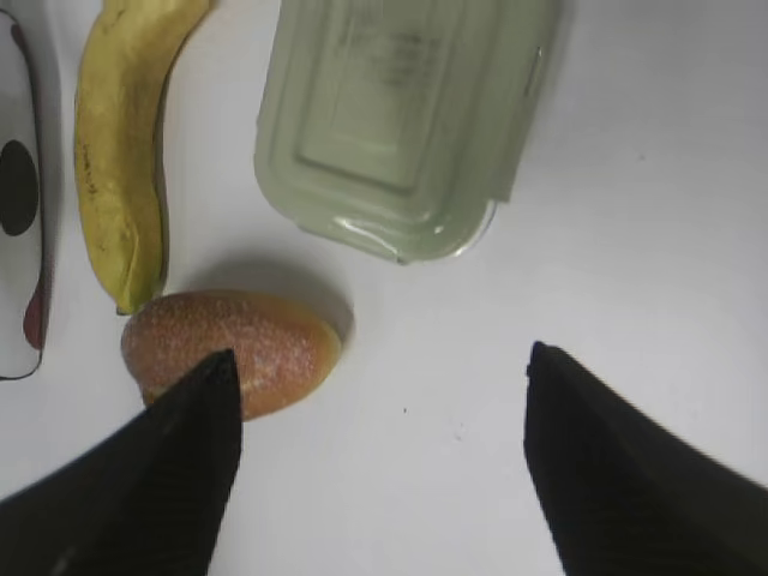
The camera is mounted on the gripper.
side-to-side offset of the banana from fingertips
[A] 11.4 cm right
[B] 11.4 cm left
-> B
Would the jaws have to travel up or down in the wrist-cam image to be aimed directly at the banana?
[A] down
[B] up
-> B
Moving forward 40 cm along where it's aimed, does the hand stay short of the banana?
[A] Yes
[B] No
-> B
